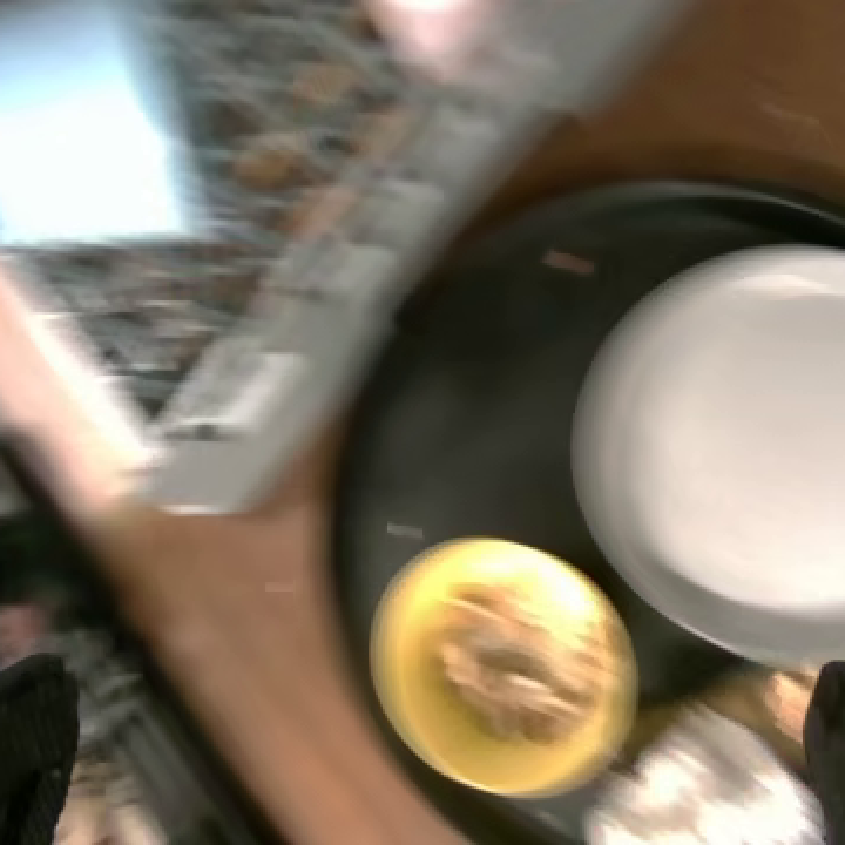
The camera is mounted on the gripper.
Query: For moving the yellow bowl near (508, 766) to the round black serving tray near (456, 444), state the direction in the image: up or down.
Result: Up
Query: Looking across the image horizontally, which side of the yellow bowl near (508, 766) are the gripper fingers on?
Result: Left
